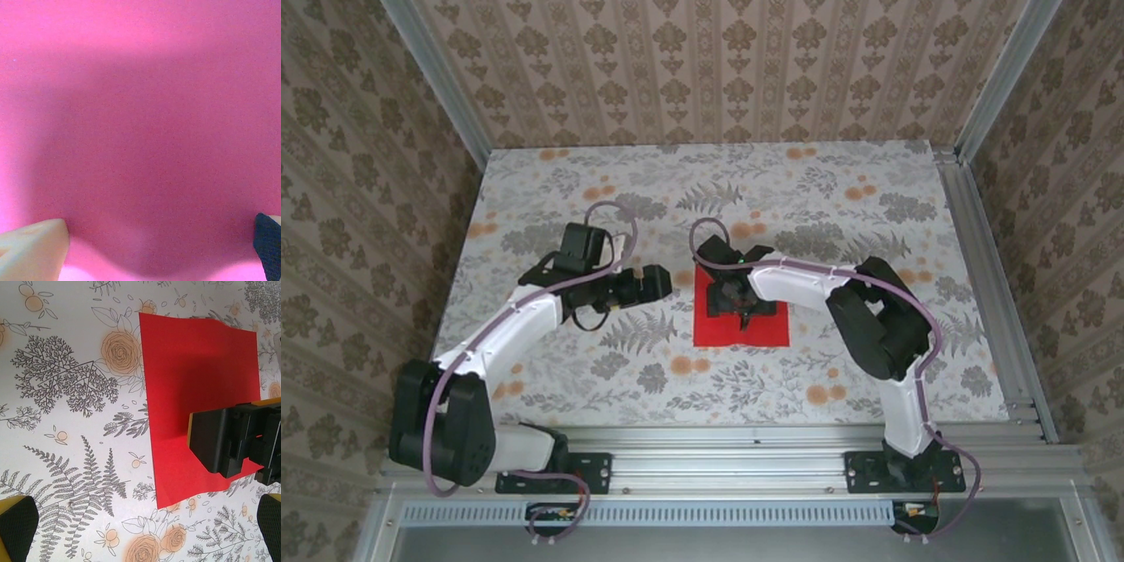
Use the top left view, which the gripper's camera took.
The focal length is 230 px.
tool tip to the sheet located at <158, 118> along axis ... 0.012 m
